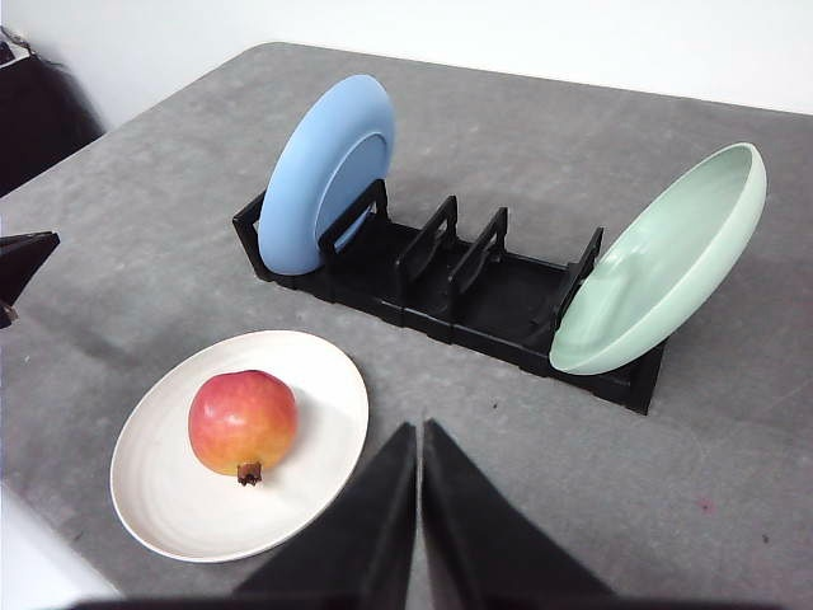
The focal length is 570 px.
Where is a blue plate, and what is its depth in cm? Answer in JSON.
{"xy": [337, 151], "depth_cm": 46.7}
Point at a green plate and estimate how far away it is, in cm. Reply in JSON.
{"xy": [670, 259], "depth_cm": 45.2}
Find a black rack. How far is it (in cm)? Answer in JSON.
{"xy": [480, 298], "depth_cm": 54.1}
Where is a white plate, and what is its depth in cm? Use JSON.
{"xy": [191, 514], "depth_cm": 42.3}
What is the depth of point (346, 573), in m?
0.061
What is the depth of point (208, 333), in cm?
56.4
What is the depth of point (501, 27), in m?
0.816
